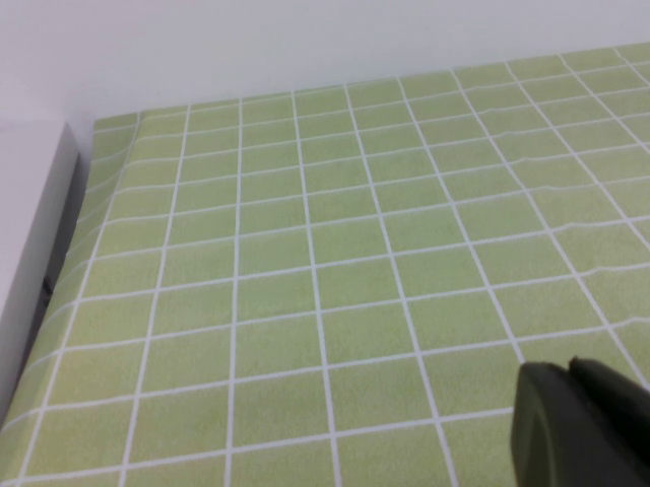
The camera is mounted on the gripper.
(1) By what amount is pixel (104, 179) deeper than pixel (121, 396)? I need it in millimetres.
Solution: around 213 mm
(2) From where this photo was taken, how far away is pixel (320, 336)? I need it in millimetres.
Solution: around 403 mm
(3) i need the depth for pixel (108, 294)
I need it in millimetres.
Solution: around 455 mm
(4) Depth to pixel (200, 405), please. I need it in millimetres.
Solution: around 369 mm
